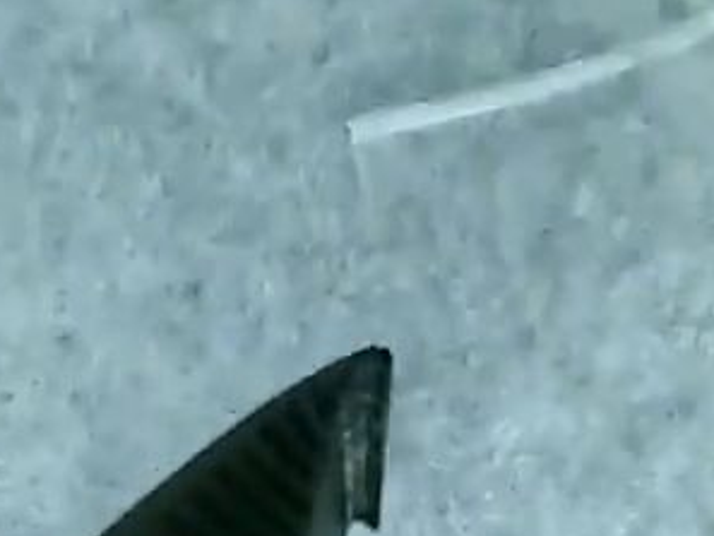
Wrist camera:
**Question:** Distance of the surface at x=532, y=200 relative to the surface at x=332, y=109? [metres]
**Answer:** 0.031 meters

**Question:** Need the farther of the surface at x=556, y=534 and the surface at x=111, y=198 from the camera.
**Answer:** the surface at x=556, y=534

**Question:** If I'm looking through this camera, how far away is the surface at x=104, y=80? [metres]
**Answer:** 0.146 meters

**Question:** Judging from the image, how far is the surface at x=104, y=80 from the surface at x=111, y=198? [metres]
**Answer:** 0.017 meters

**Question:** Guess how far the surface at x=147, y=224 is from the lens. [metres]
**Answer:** 0.155 meters

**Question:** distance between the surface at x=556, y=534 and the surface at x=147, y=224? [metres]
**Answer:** 0.082 meters

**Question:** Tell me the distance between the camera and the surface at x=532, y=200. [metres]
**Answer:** 0.152 meters

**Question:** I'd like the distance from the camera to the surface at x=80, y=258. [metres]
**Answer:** 0.158 meters

